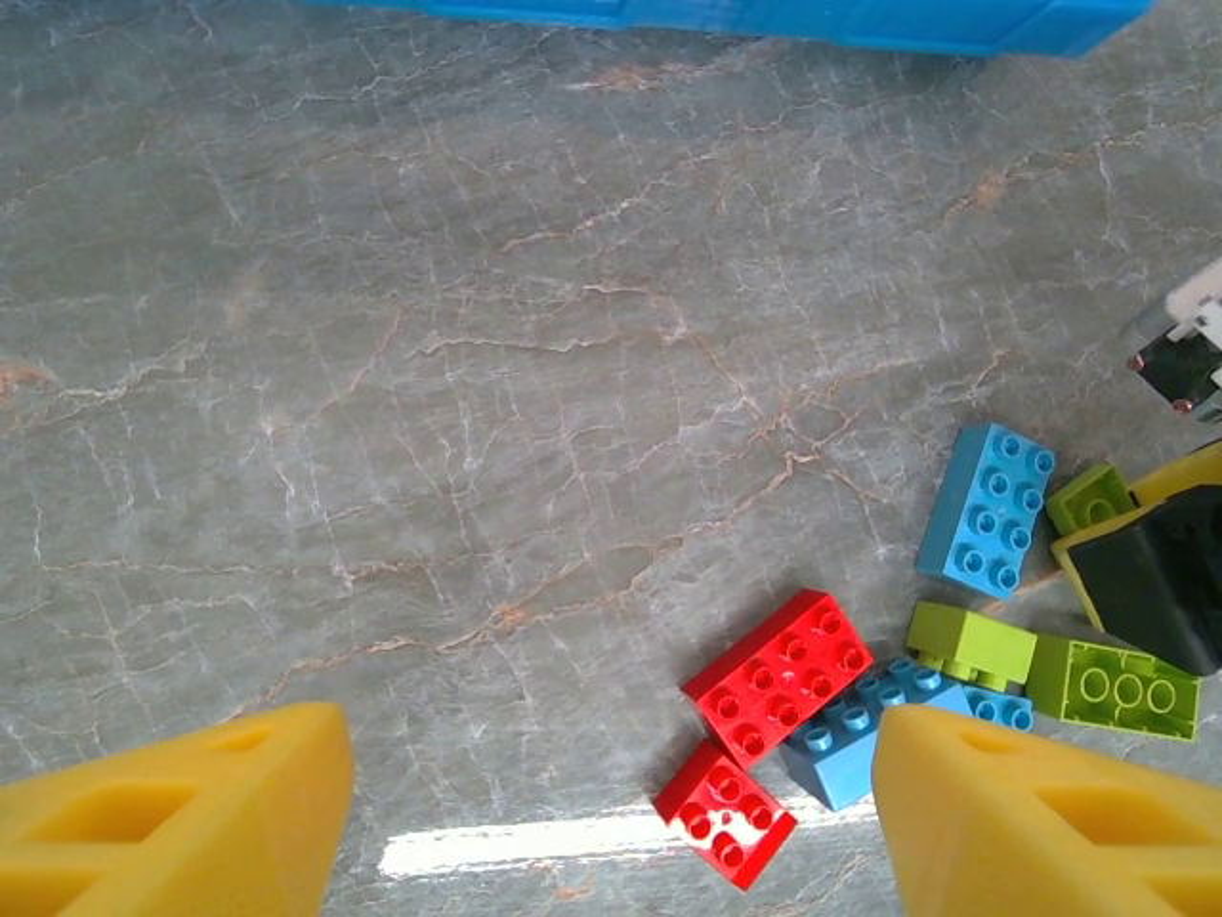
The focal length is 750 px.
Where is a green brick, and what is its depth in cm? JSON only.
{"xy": [965, 644], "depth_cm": 27.3}
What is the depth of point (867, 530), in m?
0.301
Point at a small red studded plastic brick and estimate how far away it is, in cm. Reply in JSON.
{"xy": [774, 679], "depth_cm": 26.4}
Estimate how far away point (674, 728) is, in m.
0.280
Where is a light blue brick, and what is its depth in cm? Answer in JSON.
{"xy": [990, 497], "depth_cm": 29.3}
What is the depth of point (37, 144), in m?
0.249
